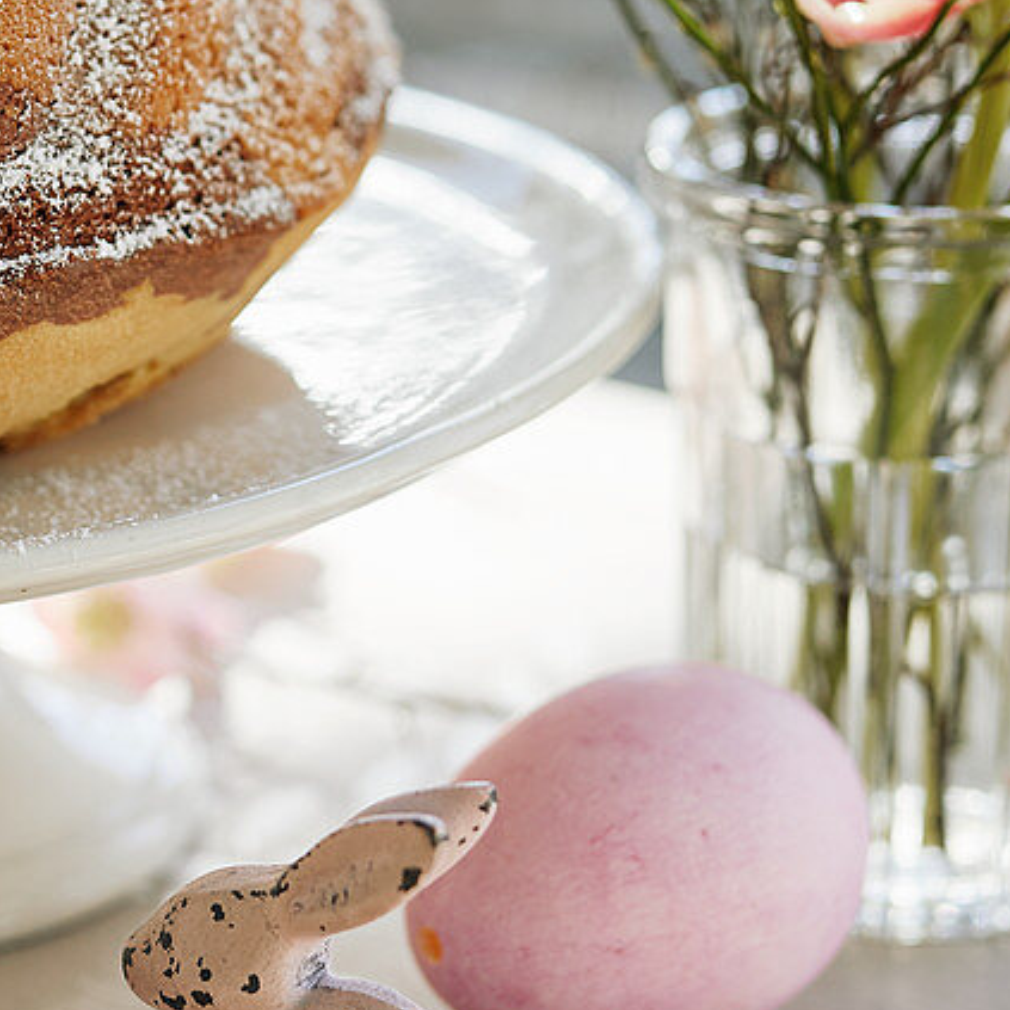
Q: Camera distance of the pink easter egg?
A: 22 in.
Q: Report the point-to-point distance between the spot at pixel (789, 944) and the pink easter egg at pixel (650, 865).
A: 1 in.
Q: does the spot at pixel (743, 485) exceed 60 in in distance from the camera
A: Nope.
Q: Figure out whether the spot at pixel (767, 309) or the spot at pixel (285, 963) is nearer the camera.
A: The spot at pixel (285, 963).
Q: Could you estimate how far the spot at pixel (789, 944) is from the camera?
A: 22 in.
